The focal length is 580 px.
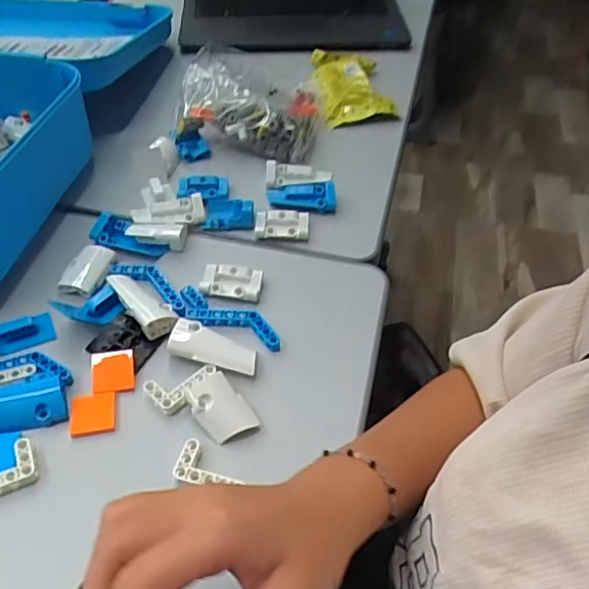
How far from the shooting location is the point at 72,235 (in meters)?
0.563

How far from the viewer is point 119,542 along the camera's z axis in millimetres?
244

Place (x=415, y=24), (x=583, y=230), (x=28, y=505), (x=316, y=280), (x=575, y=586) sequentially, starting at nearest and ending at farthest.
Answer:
(x=575, y=586) < (x=28, y=505) < (x=316, y=280) < (x=415, y=24) < (x=583, y=230)

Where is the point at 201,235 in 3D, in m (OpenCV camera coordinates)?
(-0.087, -0.055, 0.547)

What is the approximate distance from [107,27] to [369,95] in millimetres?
397

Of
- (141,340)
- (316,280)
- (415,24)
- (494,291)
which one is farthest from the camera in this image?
(494,291)

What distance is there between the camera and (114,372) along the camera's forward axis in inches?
17.18

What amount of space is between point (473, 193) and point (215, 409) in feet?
4.221

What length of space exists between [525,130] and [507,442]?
166.4 centimetres

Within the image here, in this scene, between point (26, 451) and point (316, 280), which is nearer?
point (26, 451)

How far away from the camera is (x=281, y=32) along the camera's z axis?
78.7 centimetres

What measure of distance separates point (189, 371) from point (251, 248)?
143 mm

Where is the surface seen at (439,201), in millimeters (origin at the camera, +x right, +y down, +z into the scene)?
(370, -237, 1497)

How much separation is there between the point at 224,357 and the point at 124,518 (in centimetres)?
19.8

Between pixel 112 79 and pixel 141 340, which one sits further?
pixel 112 79

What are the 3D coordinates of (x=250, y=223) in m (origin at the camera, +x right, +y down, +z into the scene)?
(-0.042, -0.067, 0.555)

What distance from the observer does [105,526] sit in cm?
25.4

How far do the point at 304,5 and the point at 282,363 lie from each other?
0.608 meters

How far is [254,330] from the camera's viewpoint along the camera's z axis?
1.526 ft

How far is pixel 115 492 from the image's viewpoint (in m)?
0.396

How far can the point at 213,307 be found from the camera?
0.484 metres

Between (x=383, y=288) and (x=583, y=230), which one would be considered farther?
(x=583, y=230)

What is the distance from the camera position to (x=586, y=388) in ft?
0.811
